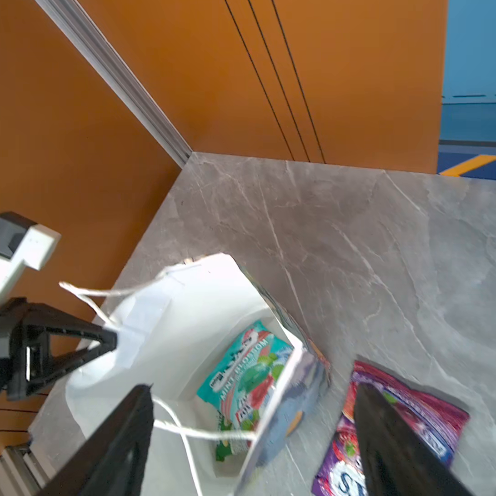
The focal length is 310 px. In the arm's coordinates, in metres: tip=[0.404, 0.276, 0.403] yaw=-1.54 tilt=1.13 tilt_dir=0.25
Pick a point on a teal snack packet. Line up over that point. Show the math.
Teal snack packet: pixel (237, 389)
Going straight down, the gripper lands at: (378, 439)
Gap right in the picture: about -0.161 m
Gap up in the picture: about 0.054 m
Picture right, in the arm's axes = (cos(yaw), sin(yaw)) = (cos(-1.54), sin(-1.54)) = (0.031, -1.000)
Picture up, in the arm's axes = (-sin(yaw), cos(yaw)) = (1.000, 0.031)
Move = gap right * picture right + gap up * picture up = -0.161 * (0.031, -1.000) + 0.054 * (1.000, 0.031) = (0.049, 0.163) m
New position = tip + move = (0.404, 0.276) + (0.049, 0.163) = (0.453, 0.439) m
Distance to move = sqrt(0.049^2 + 0.163^2) = 0.170 m
Lined up before moving (within 0.02 m)? 0.170 >= 0.02, so no
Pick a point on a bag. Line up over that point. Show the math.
Bag: pixel (185, 315)
Going straight down, the gripper lands at: (378, 439)
Gap right in the picture: about -0.182 m
Gap up in the picture: about 0.119 m
Picture right, in the arm's axes = (cos(yaw), sin(yaw)) = (cos(-1.54), sin(-1.54)) = (0.031, -1.000)
Picture up, in the arm's axes = (-sin(yaw), cos(yaw)) = (1.000, 0.031)
Move = gap right * picture right + gap up * picture up = -0.182 * (0.031, -1.000) + 0.119 * (1.000, 0.031) = (0.113, 0.186) m
New position = tip + move = (0.404, 0.276) + (0.113, 0.186) = (0.517, 0.462) m
Distance to move = sqrt(0.113^2 + 0.186^2) = 0.218 m
Lined up before moving (within 0.02 m)? 0.218 >= 0.02, so no
